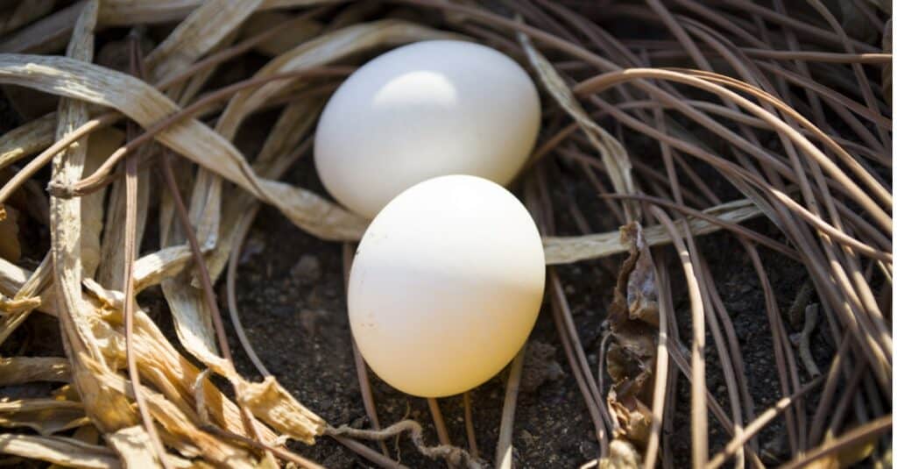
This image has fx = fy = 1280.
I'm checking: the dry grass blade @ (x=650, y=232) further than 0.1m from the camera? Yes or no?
Yes
